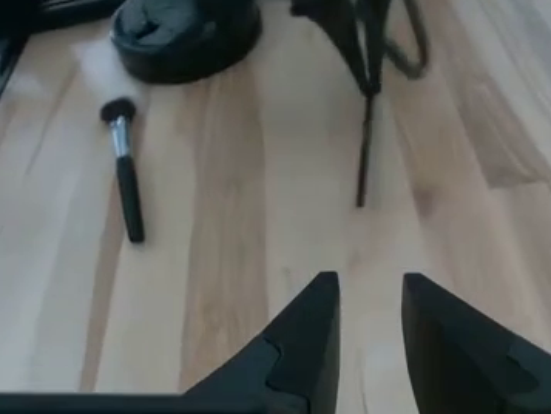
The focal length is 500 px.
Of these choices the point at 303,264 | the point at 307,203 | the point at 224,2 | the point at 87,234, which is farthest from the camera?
the point at 224,2

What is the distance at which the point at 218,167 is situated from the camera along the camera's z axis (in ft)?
1.101

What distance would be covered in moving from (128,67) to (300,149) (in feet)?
0.588

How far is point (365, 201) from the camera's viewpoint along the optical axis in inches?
11.42

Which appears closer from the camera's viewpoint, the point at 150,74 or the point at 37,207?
the point at 37,207

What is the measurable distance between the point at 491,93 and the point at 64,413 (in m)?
0.338

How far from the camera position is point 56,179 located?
14.34 inches

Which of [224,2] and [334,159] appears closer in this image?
[334,159]

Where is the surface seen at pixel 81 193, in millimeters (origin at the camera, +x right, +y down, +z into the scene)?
(-130, -9, 350)

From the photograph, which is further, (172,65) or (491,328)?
(172,65)

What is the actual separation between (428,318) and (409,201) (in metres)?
0.208

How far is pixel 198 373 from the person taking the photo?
0.250m

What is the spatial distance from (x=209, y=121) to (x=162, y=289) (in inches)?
5.35

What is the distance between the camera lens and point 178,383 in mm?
249

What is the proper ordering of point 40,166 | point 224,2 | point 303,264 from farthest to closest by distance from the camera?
point 224,2 → point 40,166 → point 303,264

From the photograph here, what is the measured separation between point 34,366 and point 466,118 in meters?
0.288

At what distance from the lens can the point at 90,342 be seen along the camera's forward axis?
0.903ft

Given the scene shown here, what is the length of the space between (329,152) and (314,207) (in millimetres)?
45

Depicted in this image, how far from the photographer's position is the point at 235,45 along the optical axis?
15.81 inches

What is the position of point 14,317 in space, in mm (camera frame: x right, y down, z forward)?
(-147, 62, 298)

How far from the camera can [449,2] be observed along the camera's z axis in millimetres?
395

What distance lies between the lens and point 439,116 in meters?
0.319

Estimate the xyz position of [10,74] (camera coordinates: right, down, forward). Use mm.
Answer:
(-237, -119, 471)
